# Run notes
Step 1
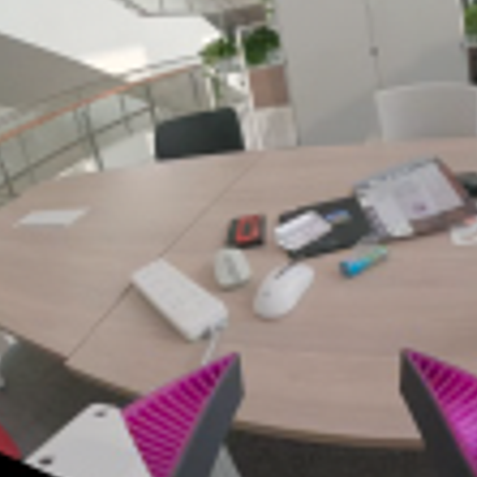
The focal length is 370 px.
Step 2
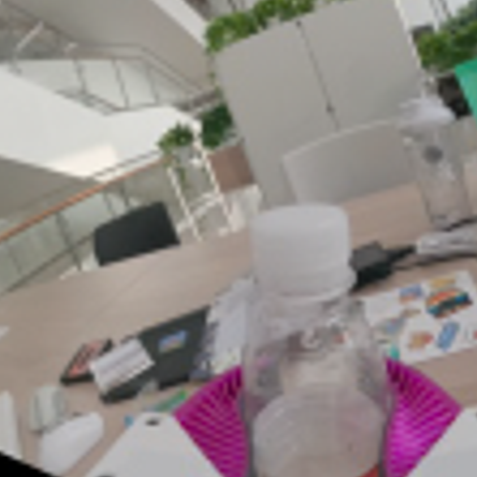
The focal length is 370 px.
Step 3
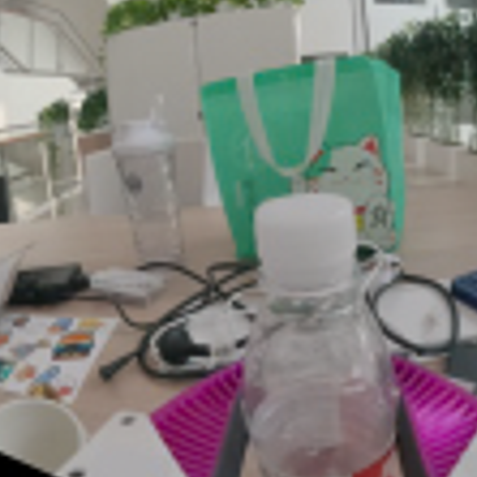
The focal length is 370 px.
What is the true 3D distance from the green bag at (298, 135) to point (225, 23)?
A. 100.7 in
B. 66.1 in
A
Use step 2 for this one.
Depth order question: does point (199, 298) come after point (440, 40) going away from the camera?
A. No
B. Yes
A
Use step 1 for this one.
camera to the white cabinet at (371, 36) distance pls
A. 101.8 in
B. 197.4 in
A
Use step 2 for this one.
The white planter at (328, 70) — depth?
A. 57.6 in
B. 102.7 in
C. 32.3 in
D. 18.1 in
B
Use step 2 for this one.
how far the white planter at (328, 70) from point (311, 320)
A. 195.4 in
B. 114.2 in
B
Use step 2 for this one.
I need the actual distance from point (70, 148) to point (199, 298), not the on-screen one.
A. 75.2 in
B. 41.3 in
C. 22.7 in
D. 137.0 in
D
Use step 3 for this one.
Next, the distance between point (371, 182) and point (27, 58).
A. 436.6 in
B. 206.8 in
B
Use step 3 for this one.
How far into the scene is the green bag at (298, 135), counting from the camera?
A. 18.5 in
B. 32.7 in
A
